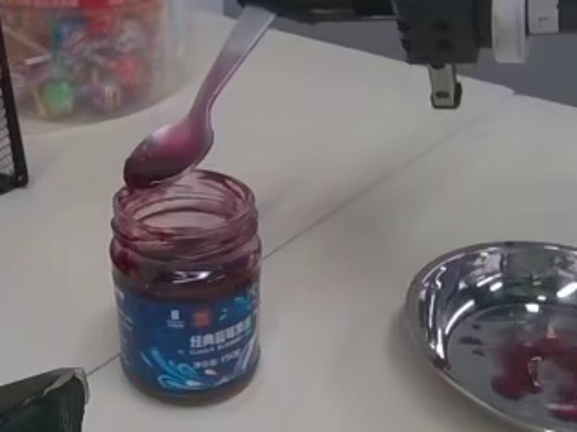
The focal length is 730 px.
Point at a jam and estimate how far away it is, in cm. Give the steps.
Position in the image: (187, 248)
Opposite edges: (186, 172), (186, 403)
Size in the image = 403 - 172 = 231 px
True size ≈ 8.9 cm
Distance from the camera = focal length × true size / size in the image = 730 × 8.9 / 231 = 28.1 cm
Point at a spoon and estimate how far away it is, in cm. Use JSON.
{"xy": [177, 146], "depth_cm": 26.9}
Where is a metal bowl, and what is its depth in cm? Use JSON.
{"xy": [513, 320], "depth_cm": 34.2}
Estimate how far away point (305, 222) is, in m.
0.42
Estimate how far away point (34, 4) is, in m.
0.49
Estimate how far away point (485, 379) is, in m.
0.31
